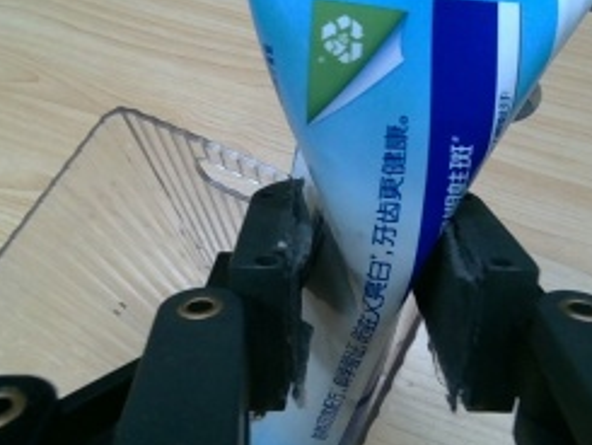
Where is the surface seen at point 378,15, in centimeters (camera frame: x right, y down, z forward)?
(1.0, -2.5, 6.1)

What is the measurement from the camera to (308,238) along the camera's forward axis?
0.085 m

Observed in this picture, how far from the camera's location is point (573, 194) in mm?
255

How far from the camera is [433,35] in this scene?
6.2 centimetres

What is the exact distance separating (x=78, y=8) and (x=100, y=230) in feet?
0.891

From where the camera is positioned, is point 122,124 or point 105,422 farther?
point 122,124

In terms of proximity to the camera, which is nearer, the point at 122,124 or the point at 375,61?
the point at 375,61

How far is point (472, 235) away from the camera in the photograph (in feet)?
0.257

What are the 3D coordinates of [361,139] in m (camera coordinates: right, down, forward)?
(0.008, -0.011, 0.067)

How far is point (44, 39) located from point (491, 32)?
0.374m

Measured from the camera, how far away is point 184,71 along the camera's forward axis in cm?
33.3

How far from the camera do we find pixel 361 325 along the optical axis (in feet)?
0.266

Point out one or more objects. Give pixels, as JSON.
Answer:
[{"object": "clear ribbed box", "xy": [97, 245]}]

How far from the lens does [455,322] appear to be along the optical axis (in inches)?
3.05

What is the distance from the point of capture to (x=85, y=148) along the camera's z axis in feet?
0.516

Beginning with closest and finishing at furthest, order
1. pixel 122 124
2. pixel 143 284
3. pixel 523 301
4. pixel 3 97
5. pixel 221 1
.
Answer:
pixel 523 301 → pixel 122 124 → pixel 143 284 → pixel 3 97 → pixel 221 1

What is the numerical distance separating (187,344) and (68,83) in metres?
0.323
